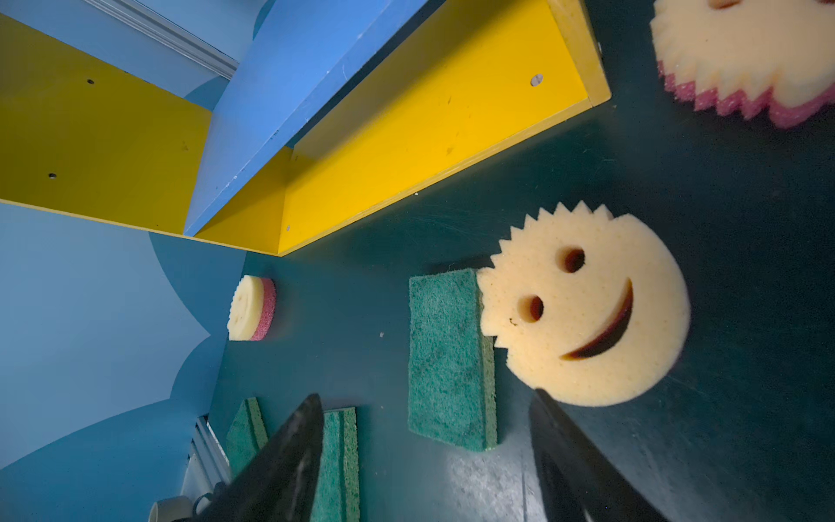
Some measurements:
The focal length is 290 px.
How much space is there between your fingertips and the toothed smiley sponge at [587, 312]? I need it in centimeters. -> 11 cm
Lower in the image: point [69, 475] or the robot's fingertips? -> Point [69, 475]
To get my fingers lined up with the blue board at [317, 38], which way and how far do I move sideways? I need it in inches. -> Left 3 in
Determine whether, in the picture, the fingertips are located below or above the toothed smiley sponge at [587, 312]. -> Below
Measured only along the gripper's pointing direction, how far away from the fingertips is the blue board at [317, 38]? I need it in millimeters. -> 179 mm
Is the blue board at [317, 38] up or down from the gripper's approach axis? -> Up
